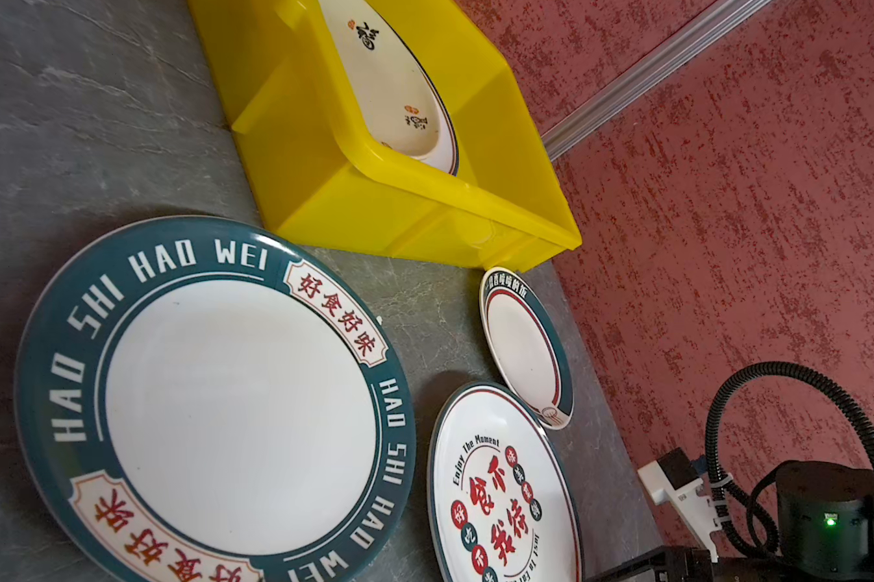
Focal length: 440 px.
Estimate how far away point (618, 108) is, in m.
0.744
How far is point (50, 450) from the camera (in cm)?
14.4
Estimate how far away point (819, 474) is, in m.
0.312
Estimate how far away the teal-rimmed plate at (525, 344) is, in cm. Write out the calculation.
True size: about 18.4 cm
Edges: (487, 270), (565, 425)
Apparent size = sqrt((565 - 487)^2 + (425 - 270)^2) = 174 px
Depth = focal length * true size / apparent size = 440 * 18.4 / 174 = 46.5 cm
